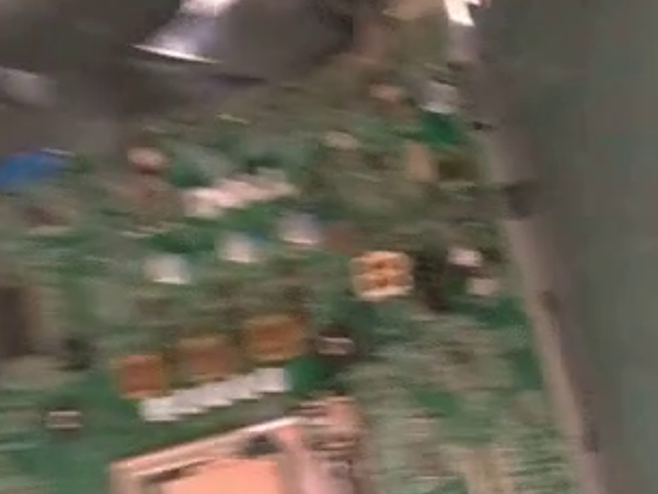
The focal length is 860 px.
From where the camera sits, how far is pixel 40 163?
23.0 cm

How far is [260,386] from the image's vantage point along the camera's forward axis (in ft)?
0.724

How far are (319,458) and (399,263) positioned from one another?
0.055 m

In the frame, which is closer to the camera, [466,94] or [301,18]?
[301,18]

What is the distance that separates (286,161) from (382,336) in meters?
0.053

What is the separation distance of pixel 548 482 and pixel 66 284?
13.7 cm

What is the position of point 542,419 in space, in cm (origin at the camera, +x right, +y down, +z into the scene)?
(5.4, 4.5, 22.7)

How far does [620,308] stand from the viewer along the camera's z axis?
0.191 metres

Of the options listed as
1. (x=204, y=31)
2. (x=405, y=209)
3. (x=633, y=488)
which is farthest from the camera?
(x=405, y=209)

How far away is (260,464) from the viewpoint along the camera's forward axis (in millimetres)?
216

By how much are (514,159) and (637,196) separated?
0.072 meters

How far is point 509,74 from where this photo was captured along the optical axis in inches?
8.88

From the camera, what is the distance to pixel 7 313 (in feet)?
0.737

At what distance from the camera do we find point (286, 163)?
0.233 metres

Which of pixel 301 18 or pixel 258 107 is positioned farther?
pixel 258 107

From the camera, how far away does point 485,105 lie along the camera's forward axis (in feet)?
0.806

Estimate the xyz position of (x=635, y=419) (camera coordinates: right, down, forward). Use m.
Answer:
(0.067, 0.039, 0.197)

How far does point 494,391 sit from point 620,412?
0.032 m

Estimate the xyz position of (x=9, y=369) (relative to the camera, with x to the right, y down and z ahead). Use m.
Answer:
(-0.087, 0.033, 0.223)

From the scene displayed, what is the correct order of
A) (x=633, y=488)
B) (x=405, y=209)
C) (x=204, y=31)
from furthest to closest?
(x=405, y=209), (x=633, y=488), (x=204, y=31)

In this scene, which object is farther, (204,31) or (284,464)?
(284,464)

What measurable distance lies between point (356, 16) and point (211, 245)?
0.266ft

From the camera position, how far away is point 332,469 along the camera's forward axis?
220mm
